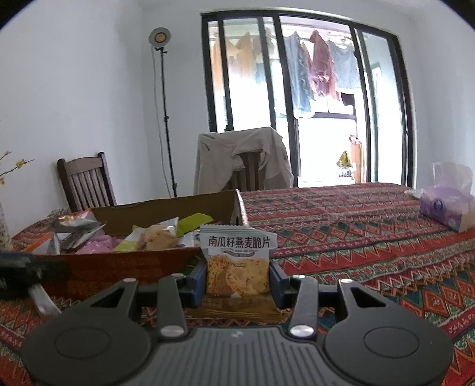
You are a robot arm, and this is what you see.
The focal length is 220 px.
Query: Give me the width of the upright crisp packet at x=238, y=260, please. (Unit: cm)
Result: 4.1 centimeters
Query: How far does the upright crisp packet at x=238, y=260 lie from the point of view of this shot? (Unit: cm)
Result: 14.3 centimeters
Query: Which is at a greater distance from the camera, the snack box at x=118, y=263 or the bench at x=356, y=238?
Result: The bench
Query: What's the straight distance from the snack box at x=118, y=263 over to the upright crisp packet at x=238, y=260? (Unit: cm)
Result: 13.5 centimeters
